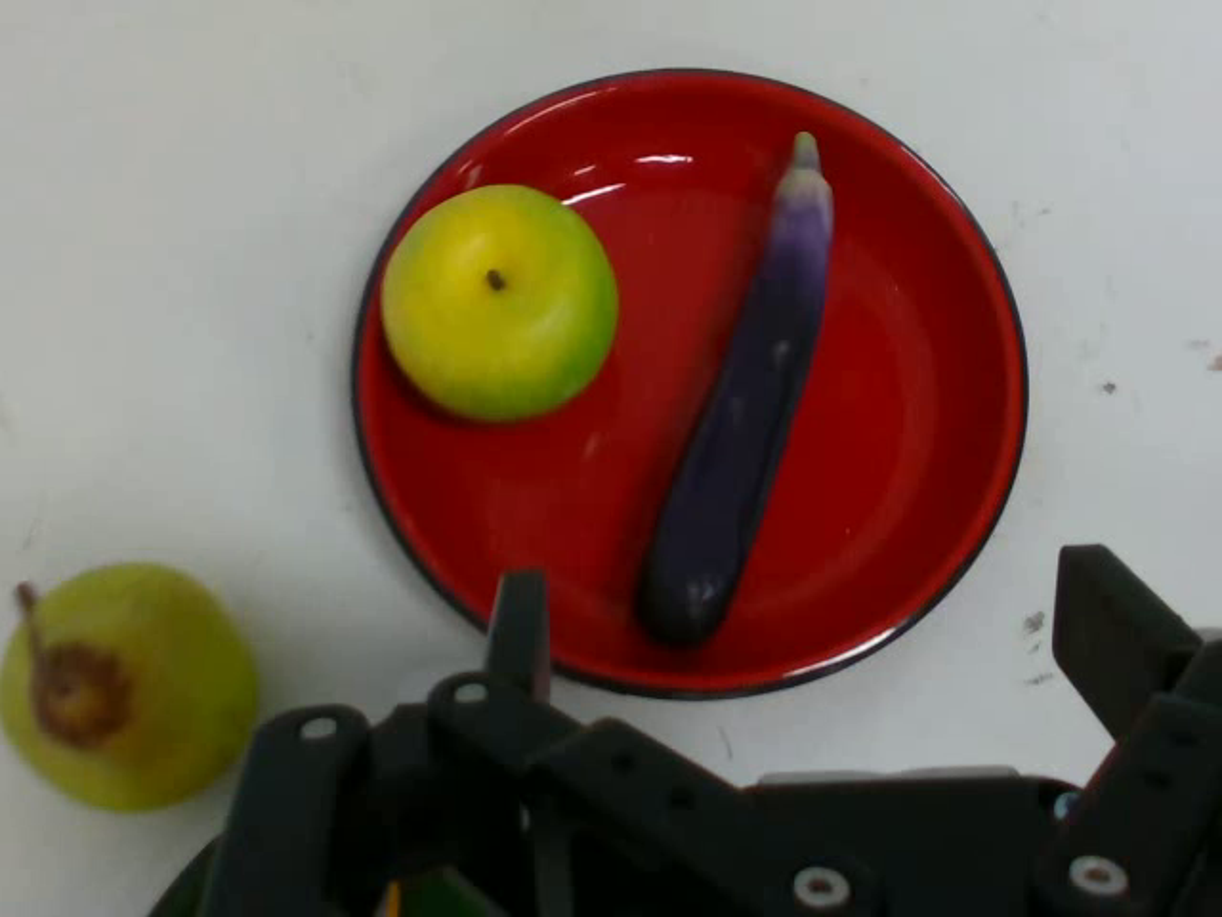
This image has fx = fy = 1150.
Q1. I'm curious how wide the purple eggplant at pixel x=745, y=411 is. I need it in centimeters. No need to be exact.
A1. Best guess: 3 cm.

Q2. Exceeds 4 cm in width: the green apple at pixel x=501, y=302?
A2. Yes.

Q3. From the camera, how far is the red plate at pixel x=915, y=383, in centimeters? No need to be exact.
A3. Estimated at 44 cm.

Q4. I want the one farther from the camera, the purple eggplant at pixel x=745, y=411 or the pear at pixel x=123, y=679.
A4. That's the purple eggplant.

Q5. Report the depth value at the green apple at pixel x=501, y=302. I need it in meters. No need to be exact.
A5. Close to 0.39 m.

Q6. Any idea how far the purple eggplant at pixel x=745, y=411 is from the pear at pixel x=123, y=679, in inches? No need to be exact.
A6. roughly 8 in

